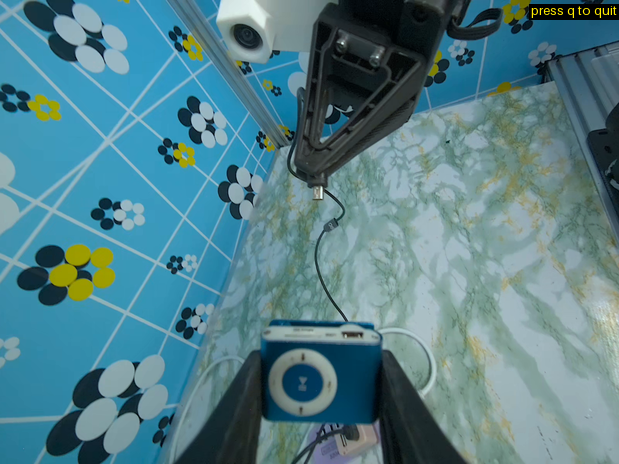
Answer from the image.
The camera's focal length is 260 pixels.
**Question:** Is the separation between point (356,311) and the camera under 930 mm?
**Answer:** yes

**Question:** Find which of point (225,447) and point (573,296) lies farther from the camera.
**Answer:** point (573,296)

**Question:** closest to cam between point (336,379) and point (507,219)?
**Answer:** point (336,379)

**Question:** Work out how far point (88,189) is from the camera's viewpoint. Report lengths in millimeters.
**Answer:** approximately 457 mm

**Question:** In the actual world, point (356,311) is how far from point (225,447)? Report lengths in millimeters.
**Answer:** approximately 430 mm

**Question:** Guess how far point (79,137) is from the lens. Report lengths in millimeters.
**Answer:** approximately 445 mm

